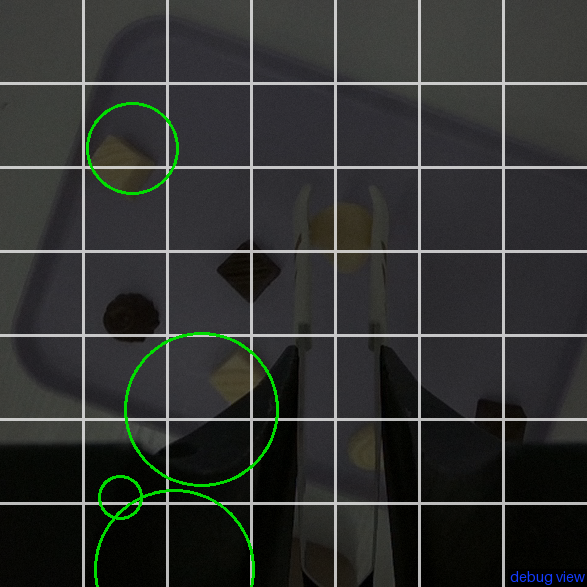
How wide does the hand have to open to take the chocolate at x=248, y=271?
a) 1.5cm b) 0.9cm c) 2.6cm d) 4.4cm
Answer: c
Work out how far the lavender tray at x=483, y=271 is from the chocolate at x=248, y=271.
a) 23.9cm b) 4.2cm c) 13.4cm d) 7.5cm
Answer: c
